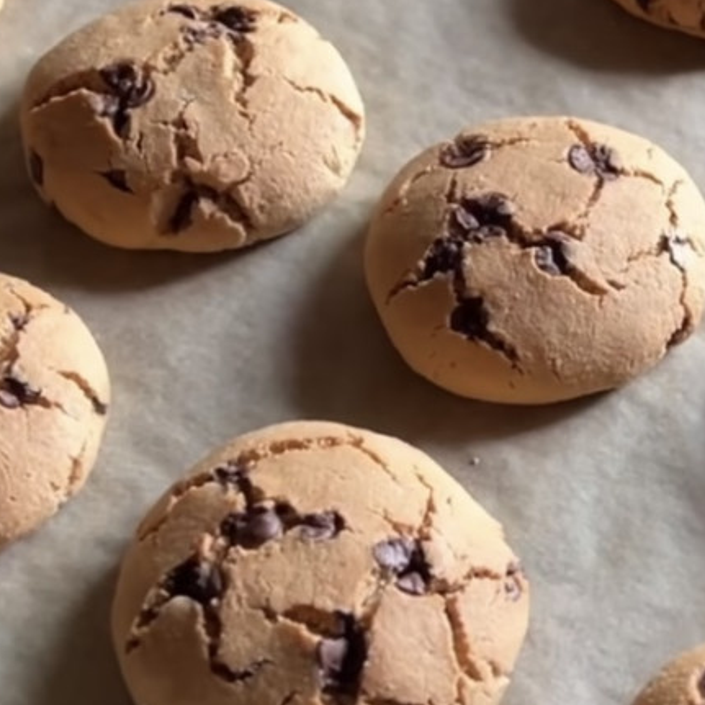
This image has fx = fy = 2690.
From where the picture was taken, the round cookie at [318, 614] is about 407 millimeters away.
